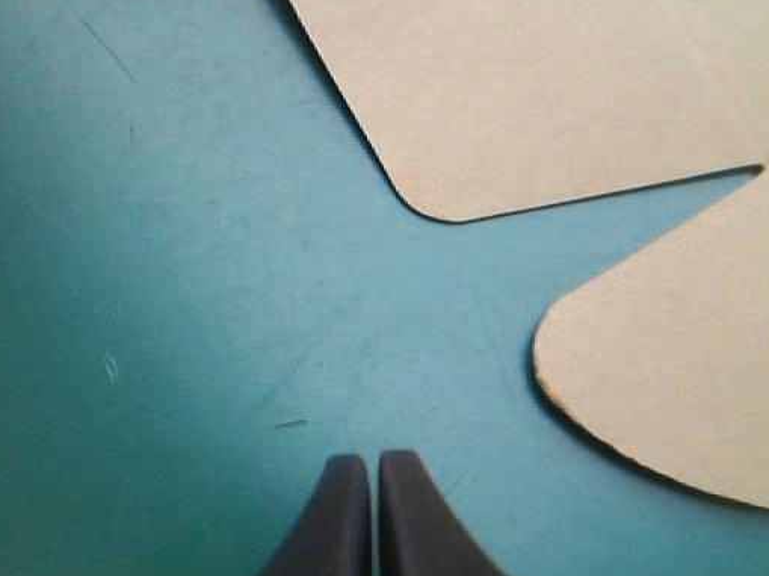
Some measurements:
1. Looking at the image, is the box near column 567, row 94 situated on the gripper's left or right?
Right
2. would 10 centimetres of forward travel leave the gripper short of the box near column 567, row 94
Write 1 for yes and 0 for no.
1
3. vertical distance from gripper axis to the box near column 567, row 94 (end-effector frame)?
Up: 5.3 centimetres
